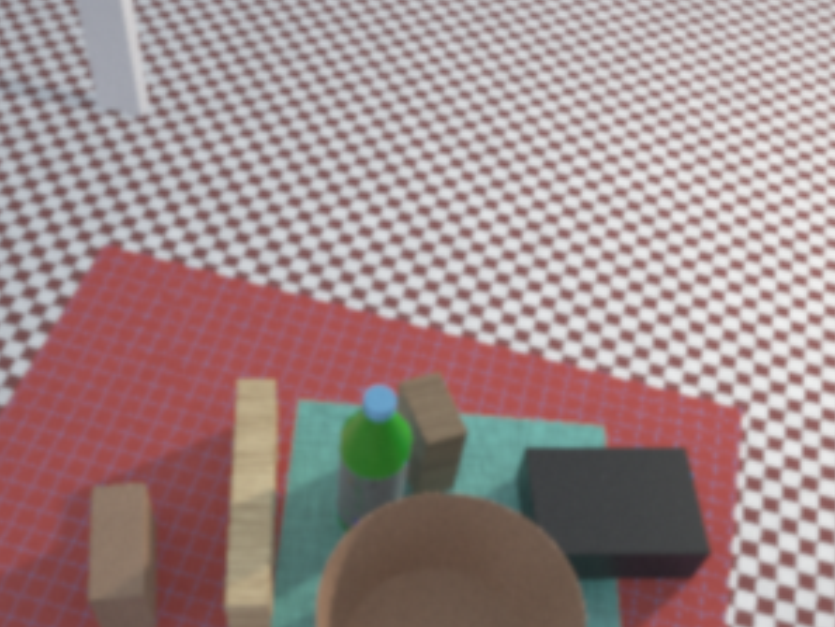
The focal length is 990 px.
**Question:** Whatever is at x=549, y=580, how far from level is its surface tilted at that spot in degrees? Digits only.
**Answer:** 81

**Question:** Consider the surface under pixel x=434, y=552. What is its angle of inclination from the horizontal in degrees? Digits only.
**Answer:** 71

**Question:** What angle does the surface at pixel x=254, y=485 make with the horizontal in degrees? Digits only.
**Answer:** 0

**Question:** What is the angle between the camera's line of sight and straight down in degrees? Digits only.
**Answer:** 40

